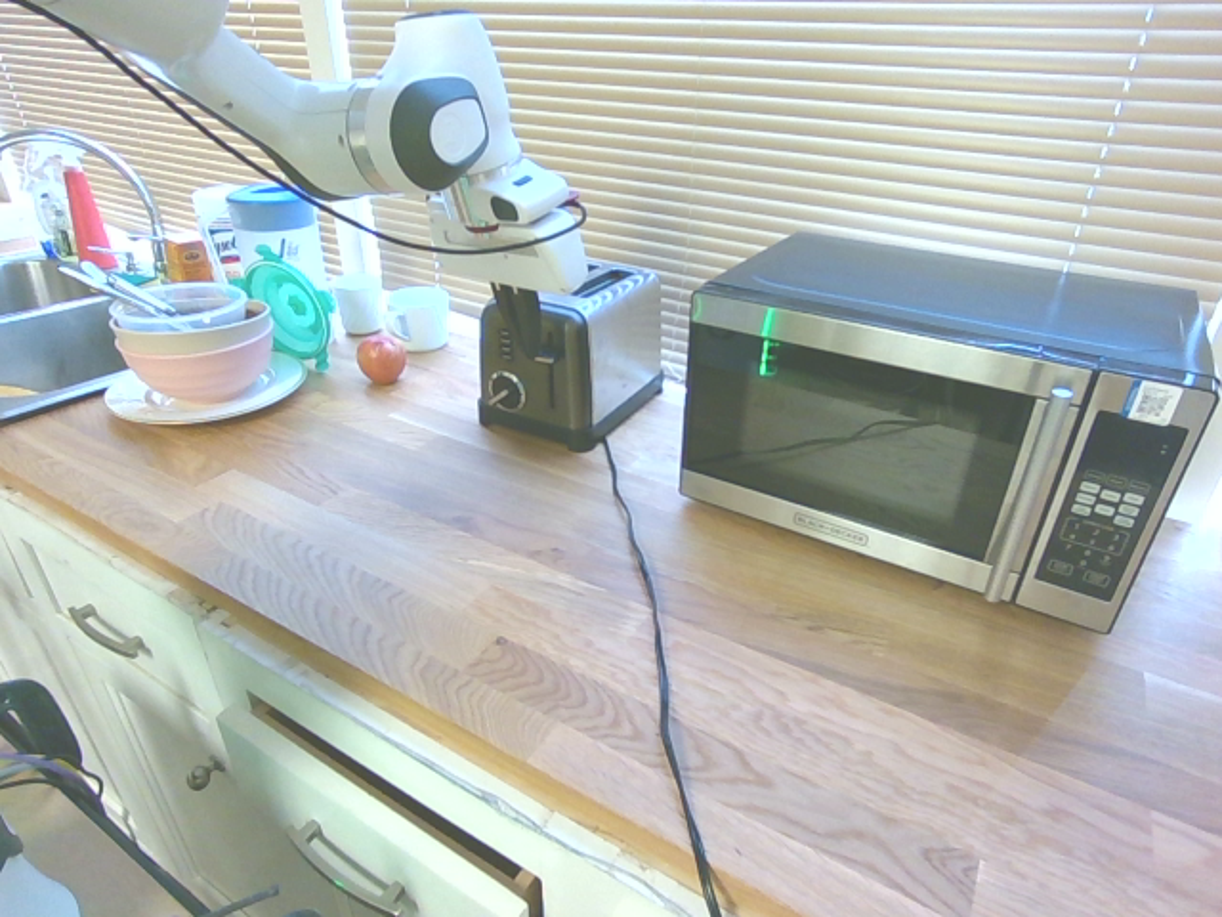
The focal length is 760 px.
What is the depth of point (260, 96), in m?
0.600
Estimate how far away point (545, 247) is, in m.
0.709
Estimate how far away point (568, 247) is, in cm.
71.6
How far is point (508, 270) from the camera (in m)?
0.776
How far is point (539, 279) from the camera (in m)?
0.753
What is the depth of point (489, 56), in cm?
66.0
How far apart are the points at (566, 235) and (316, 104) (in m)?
0.234
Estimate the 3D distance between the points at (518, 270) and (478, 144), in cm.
14.6
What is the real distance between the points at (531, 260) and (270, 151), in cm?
24.3
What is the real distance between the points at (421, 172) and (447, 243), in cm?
20.6
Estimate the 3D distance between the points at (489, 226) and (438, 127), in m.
0.143
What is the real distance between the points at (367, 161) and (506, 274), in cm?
19.6
